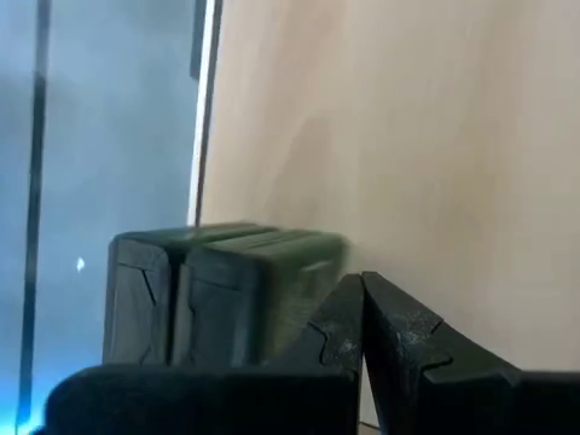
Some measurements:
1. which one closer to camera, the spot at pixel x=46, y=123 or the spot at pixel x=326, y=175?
The spot at pixel x=326, y=175
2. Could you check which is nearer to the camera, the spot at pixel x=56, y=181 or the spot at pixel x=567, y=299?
The spot at pixel x=567, y=299
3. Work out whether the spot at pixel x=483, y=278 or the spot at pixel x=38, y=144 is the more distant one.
The spot at pixel x=38, y=144
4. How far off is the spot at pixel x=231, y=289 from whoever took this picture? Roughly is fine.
13 cm
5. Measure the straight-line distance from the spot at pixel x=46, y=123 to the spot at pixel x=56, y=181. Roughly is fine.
21 cm
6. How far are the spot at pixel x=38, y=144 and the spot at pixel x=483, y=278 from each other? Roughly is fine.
162 cm
